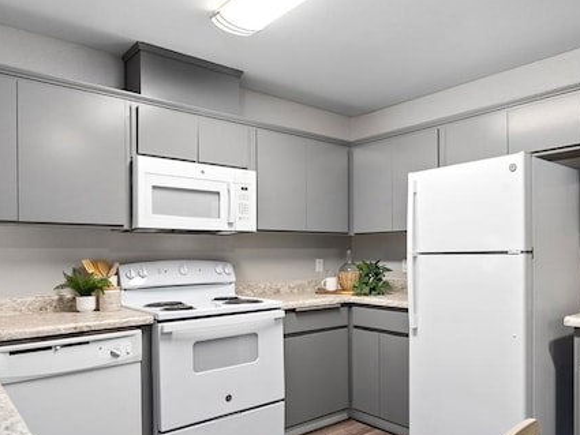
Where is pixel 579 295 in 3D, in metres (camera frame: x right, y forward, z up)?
(1.61, 2.53, -0.43)

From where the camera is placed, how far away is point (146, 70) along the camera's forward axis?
297 centimetres

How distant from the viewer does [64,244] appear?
2.93 meters

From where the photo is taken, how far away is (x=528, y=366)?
7.05 feet

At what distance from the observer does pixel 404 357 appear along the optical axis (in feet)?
9.69

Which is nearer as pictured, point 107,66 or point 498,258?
point 498,258

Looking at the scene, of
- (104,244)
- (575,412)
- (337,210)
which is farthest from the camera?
(337,210)

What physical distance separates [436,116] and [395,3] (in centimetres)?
137

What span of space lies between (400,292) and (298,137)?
1402 millimetres

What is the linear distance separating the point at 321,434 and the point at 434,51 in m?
2.51

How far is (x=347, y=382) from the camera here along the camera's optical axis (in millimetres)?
3326

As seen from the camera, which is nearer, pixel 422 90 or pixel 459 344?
pixel 459 344

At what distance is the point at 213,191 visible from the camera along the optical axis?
306cm

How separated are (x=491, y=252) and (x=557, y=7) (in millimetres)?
1263

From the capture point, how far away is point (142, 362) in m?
2.51

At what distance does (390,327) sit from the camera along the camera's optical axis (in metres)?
3.04

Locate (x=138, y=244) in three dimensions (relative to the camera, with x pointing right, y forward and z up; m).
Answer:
(-0.93, 3.17, -0.18)

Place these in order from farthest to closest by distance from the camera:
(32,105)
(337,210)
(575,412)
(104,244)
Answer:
(337,210) > (104,244) > (32,105) > (575,412)

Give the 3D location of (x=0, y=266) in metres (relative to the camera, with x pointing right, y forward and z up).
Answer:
(-1.50, 2.74, -0.27)

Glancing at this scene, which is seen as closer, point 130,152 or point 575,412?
point 575,412

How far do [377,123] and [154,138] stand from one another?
1.95m

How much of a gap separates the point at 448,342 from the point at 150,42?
236cm

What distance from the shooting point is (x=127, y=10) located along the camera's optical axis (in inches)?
101
